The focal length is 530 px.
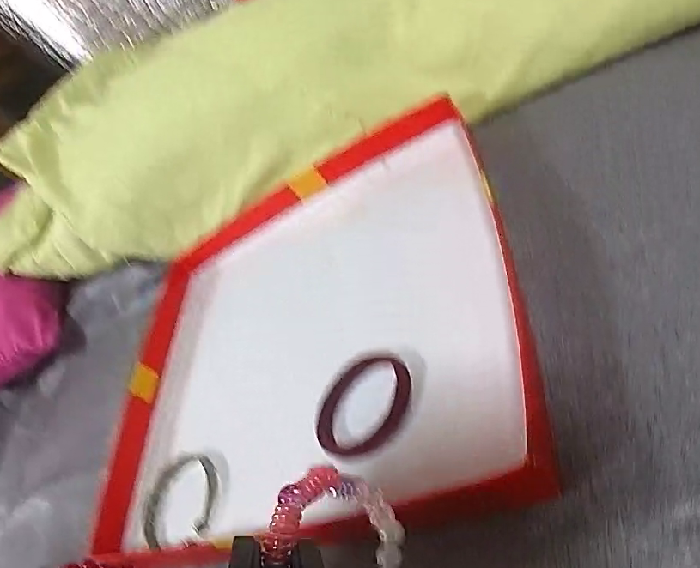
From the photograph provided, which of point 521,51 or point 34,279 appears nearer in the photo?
point 521,51

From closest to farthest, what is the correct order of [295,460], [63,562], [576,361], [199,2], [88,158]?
1. [576,361]
2. [295,460]
3. [63,562]
4. [88,158]
5. [199,2]

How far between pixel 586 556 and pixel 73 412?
19.65 inches

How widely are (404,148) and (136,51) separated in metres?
0.40

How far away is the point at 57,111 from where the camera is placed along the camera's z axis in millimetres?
521

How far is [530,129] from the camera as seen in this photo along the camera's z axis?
0.31 metres

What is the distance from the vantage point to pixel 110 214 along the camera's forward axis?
0.45 meters

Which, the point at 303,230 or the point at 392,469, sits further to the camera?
the point at 303,230

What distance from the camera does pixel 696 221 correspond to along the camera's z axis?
0.20 meters

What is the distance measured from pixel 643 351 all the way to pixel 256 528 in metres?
0.19

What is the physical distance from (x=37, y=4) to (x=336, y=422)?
3.479 feet

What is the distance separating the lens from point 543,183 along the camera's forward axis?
0.27 meters

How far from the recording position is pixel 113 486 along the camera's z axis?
0.29 meters

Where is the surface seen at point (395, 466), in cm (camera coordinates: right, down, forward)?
(2.0, 7.3, 20.4)

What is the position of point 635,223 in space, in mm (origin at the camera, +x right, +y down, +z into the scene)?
(131, -35, 219)

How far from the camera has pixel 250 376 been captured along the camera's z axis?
12.13 inches

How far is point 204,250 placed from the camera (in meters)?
0.43

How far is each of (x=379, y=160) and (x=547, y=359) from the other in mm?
212

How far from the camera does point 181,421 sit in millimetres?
328

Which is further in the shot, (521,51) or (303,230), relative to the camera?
(303,230)

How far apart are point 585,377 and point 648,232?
0.08 metres

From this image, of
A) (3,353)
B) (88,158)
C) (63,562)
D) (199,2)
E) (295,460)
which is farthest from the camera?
(199,2)

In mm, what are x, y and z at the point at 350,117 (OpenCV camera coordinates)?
(4, -126, 384)
